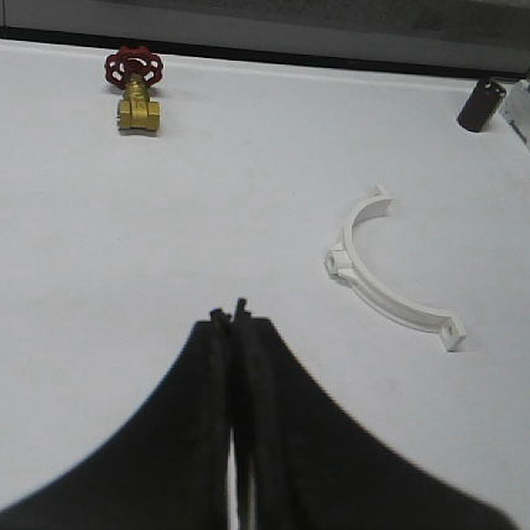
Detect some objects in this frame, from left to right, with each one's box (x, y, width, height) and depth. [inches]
brass valve: [105, 46, 58, 85]; 21.3 in
white curved plastic part: [324, 186, 142, 166]; 17.6 in
black cylinder: [457, 78, 49, 54]; 23.8 in

